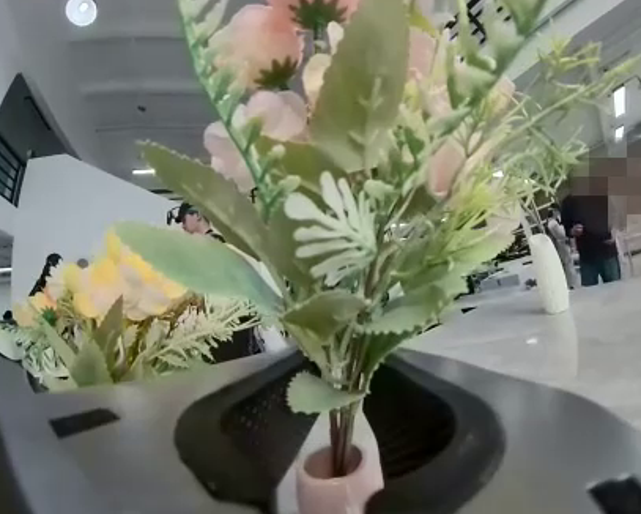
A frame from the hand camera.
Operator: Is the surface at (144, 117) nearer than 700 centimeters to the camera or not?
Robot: yep
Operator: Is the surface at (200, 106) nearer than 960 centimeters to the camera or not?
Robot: yep
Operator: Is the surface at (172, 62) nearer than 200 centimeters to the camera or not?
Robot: nope
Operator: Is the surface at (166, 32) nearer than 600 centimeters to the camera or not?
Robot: yep
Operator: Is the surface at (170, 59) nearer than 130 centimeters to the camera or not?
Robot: nope
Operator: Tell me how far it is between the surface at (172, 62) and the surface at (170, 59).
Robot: approximately 64 millimeters
